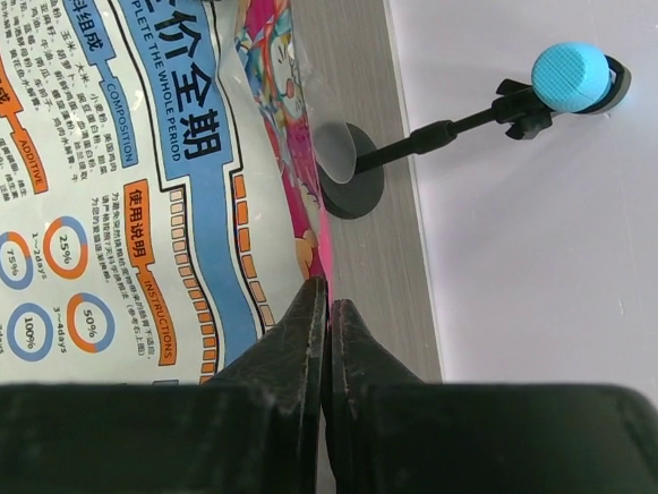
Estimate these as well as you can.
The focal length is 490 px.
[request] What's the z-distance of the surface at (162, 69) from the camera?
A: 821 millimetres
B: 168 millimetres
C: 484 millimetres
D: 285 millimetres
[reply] B
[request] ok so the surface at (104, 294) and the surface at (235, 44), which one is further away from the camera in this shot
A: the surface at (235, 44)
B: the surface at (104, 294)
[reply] B
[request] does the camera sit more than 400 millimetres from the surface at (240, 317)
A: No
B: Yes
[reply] A
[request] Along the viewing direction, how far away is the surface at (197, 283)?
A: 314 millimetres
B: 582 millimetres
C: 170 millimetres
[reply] C
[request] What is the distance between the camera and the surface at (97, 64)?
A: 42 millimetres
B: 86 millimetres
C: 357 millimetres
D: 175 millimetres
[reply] D
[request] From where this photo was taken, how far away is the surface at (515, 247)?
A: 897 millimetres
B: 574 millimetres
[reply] B
